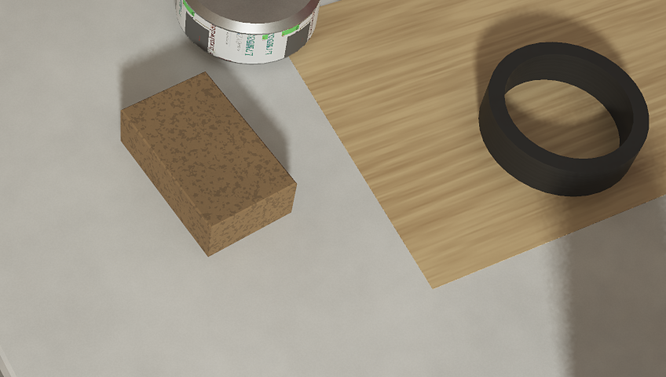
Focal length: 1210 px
### For this image, determine the depth of the surface at [618, 92]. (Unit: inches) A rough figure will do.
28

### How far do you reckon the surface at [44, 117] is from the surface at [87, 356] (inches)? A rough figure will do.
6

### Is the surface at [359, 37] less than 10 inches away from where the picture was taken? Return a boolean.
false

### I need to know: is the surface at [44, 117] over 20 inches from the camera? Return a boolean.
true

### Is the surface at [302, 51] at a shallower depth than the surface at [87, 356]? Return a boolean.
false

### How far away from the viewer does the box located at [206, 162] sit (inches)? A rough figure will do.
25

### Report the point-to-point distance between the surface at [618, 92] and the surface at [496, 71]. (Unit: inches) A rough figure will do.
3

### How far away from the viewer does the surface at [496, 71] sit (inches)? A rough figure will do.
28

